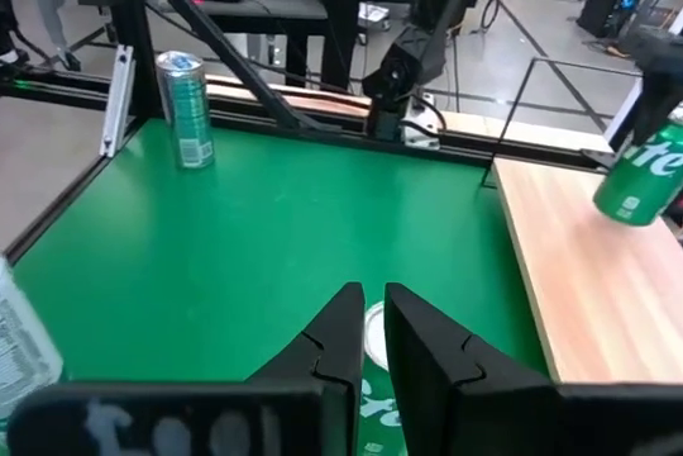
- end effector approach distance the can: 30.5 centimetres.
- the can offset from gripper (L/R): Right: 30.6 centimetres.
